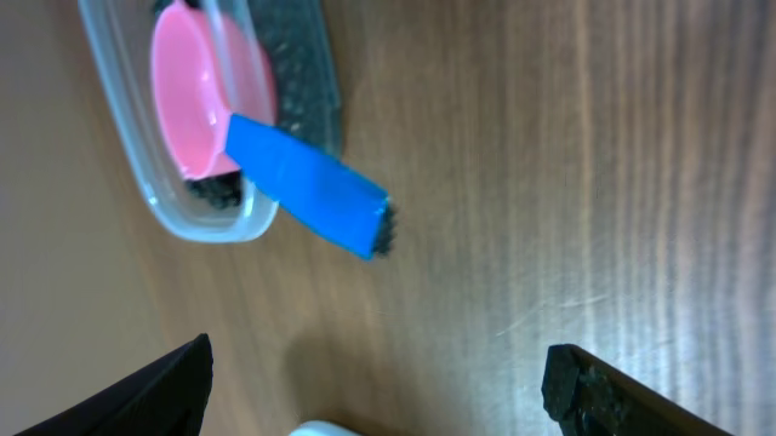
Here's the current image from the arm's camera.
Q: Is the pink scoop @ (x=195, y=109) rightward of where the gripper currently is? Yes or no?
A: No
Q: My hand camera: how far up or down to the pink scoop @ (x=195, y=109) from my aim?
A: About 38 mm up.
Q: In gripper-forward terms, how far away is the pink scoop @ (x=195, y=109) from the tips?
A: Looks like 136 mm.
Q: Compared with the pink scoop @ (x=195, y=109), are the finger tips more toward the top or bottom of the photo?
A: The finger tips are closer to the bottom edge than the pink scoop @ (x=195, y=109).
